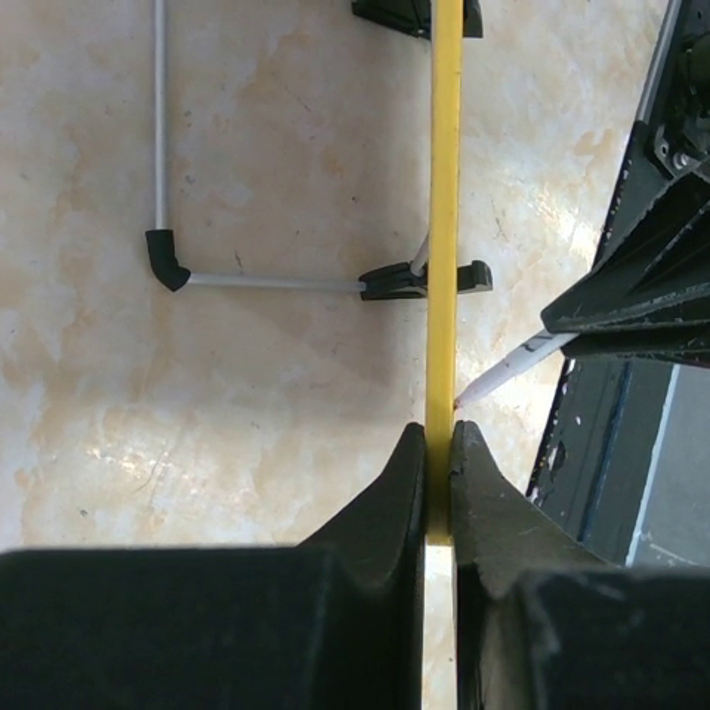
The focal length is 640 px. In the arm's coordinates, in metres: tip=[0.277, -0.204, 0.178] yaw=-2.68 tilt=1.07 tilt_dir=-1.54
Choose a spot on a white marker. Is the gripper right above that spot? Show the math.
White marker: at (543, 343)
Spot straight below the gripper: (210, 415)
Error right in the image ≈ 0.099 m
Error up in the image ≈ 0.030 m
Image right, in the arm's axes = (cos(yaw), sin(yaw)) = (cos(-2.68), sin(-2.68)) = (-0.895, -0.445)
Image up, in the arm's axes = (-sin(yaw), cos(yaw)) = (0.445, -0.895)
Move = error right · image right + error up · image up = 0.099 · (-0.895, -0.445) + 0.030 · (0.445, -0.895) = (-0.075, -0.071) m
Goal = tip + move = (0.277, -0.204) + (-0.075, -0.071) = (0.202, -0.275) m
Length of the move = √((-0.075)² + (-0.071)²) = 0.103 m
Lined up (within 0.02 m)? 0.103 ≥ 0.02, so no
